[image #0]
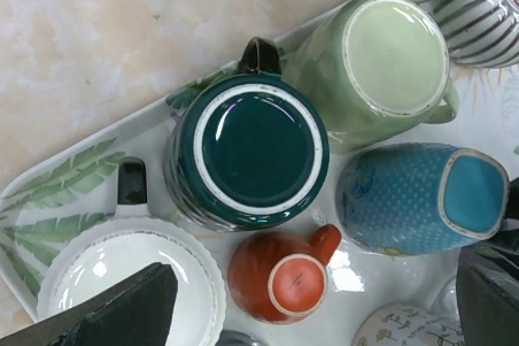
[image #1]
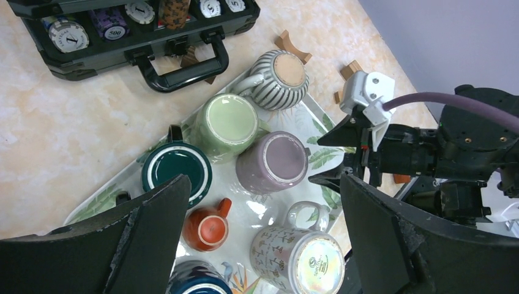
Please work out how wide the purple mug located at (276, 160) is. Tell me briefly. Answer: Maybe 7.8 cm.
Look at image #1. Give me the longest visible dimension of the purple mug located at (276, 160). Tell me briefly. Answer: I'd guess 11.5 cm.
